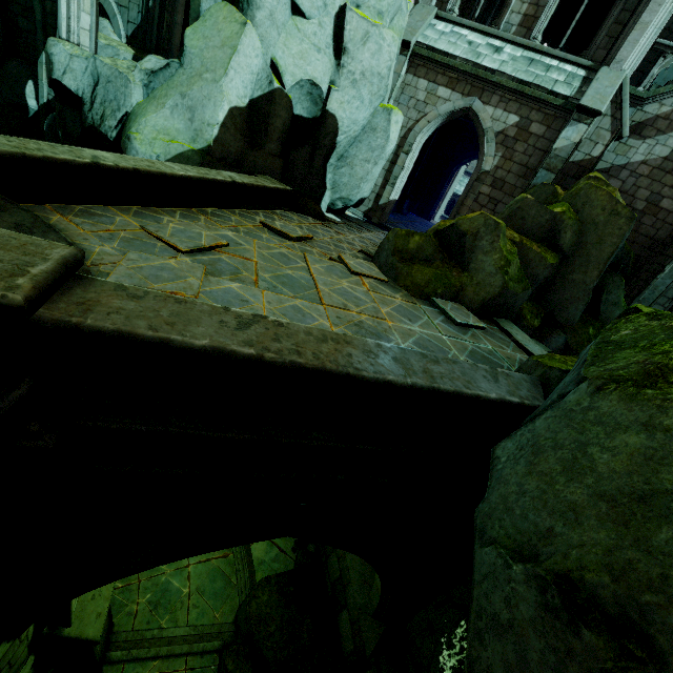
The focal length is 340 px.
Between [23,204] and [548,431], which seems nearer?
[548,431]

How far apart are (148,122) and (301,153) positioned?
4.37 meters

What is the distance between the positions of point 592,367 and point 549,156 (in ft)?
39.2

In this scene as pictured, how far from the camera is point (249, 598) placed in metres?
8.03

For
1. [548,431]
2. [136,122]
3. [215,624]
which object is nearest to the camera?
[548,431]

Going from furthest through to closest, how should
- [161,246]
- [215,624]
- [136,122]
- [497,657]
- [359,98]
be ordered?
[359,98] > [136,122] > [215,624] > [161,246] > [497,657]

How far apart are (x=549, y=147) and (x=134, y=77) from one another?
43.7 ft

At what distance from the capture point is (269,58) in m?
9.18

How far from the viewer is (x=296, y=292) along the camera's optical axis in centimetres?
576

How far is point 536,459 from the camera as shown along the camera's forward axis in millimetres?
2574

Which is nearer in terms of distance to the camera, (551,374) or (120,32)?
(551,374)

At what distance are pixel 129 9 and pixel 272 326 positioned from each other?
51.9 ft

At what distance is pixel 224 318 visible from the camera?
122 inches

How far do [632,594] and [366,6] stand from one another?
44.4 feet

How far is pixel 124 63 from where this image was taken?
387 inches

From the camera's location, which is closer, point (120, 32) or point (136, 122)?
point (136, 122)

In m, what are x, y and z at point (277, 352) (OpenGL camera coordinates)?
(-0.52, -0.14, -2.96)

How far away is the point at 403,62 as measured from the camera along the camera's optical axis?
1255cm

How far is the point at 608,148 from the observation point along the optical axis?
11.6 meters

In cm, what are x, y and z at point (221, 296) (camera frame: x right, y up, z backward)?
(-159, 56, -465)

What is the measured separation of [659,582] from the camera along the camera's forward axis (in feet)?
5.13

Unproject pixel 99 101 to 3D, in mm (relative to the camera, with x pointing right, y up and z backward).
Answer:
(-6931, 6870, -9836)

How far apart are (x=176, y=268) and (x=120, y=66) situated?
9.14 meters
